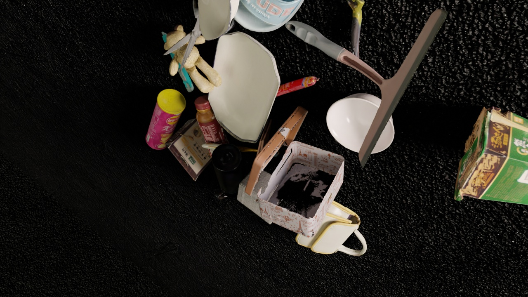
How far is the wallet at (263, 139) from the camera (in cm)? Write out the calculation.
Edge pixels: (271, 119), (258, 155)
True size across the view ≈ 8.4 cm
Size in the image = √((271 - 258)² + (155 - 119)²) = 38 px
Focal length ≈ 380 px
Distance from the camera = focal length · true size / size in the image = 380 · 8.4 / 38 = 84.0 cm
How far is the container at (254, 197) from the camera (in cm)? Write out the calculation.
Edge pixels: (265, 171), (266, 222)
True size across the view ≈ 13.2 cm
Size in the image = √((266 - 265)² + (222 - 171)²) = 51 px
Distance from the camera = focal length · true size / size in the image = 380 · 13.2 / 51 = 98.4 cm
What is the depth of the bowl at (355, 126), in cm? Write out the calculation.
Edge pixels: (326, 124), (393, 124)
True size across the view ≈ 11.6 cm
Size in the image = 393 - 326 = 67 px
Distance from the camera = focal length · true size / size in the image = 380 · 11.6 / 67 = 65.8 cm
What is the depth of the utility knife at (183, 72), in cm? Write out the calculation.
Edge pixels: (162, 32), (192, 91)
True size across the view ≈ 15.3 cm
Size in the image = √((192 - 162)² + (91 - 32)²) = 66 px
Distance from the camera = focal length · true size / size in the image = 380 · 15.3 / 66 = 88.1 cm
